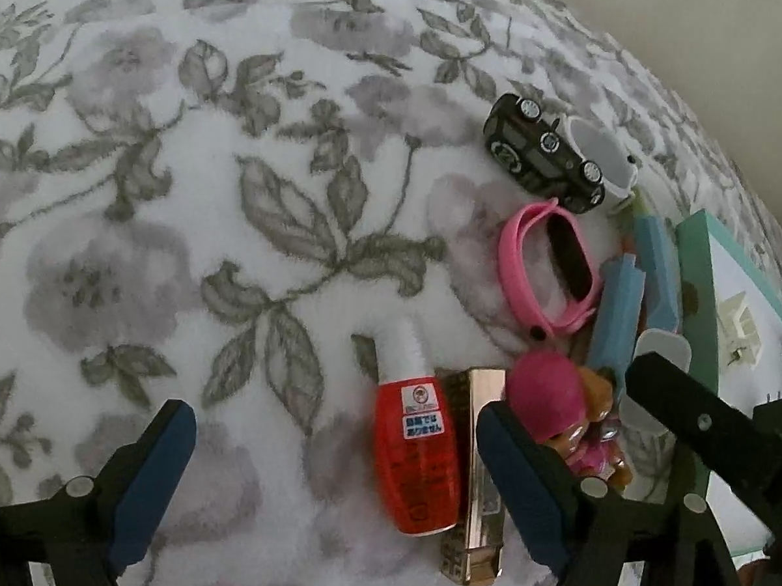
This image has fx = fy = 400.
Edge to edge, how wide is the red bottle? Roughly 2.5 cm
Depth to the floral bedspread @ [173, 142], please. Roughly 15.4 cm
